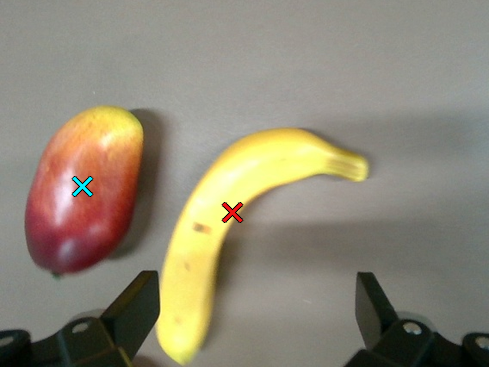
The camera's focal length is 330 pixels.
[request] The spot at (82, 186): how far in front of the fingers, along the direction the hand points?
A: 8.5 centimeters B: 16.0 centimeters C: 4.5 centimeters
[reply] C: 4.5 centimeters
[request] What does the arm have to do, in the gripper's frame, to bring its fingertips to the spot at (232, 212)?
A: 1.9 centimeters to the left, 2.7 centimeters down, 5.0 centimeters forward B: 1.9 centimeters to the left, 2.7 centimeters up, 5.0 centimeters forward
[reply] B: 1.9 centimeters to the left, 2.7 centimeters up, 5.0 centimeters forward
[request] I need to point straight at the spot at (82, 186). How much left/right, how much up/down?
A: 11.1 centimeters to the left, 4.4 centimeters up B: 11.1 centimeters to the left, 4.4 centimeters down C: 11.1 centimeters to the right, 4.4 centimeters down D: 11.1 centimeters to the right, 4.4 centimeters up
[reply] A: 11.1 centimeters to the left, 4.4 centimeters up
